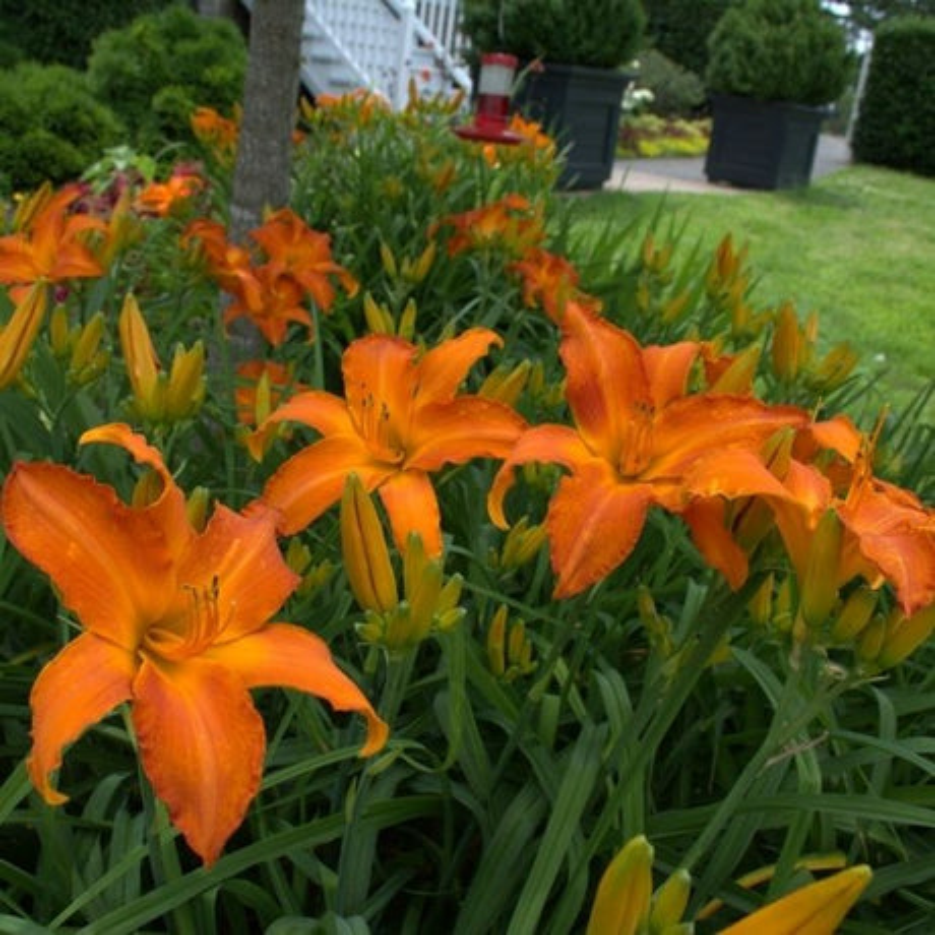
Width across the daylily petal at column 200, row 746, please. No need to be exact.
roughly 51 millimeters
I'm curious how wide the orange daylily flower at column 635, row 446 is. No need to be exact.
roughly 121 millimeters
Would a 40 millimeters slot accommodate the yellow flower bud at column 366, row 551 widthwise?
yep
